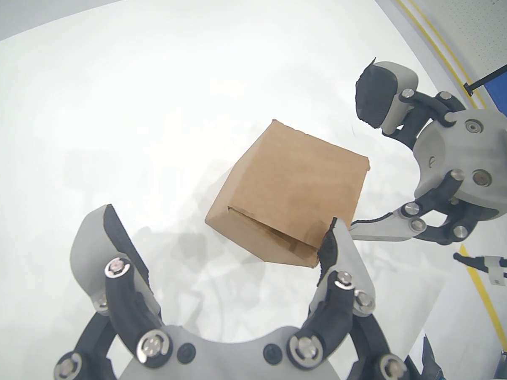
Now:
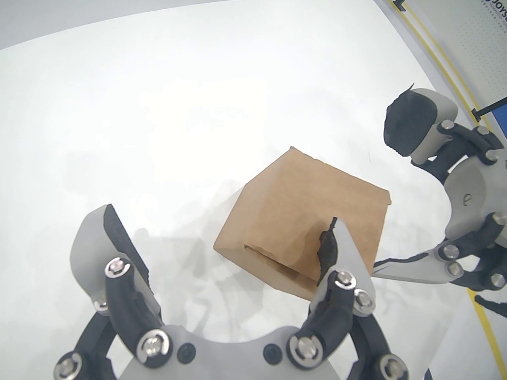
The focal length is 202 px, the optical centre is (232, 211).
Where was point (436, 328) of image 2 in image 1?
[427, 293]
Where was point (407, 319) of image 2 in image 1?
[397, 284]
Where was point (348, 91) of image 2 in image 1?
[330, 65]
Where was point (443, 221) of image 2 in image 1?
hidden
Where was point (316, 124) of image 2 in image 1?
[297, 99]
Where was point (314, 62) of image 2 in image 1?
[293, 38]
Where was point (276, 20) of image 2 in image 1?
out of view
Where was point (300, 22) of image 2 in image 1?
out of view
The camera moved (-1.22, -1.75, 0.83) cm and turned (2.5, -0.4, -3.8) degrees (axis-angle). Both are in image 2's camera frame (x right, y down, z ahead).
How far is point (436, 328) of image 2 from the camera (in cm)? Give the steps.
In image 1: (427, 293)
Lens distortion: too large to triangulate
Depth ≈ 28.0 cm
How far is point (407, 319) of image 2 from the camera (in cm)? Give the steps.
In image 1: (397, 284)
Lens distortion: too large to triangulate
Depth ≈ 26.2 cm
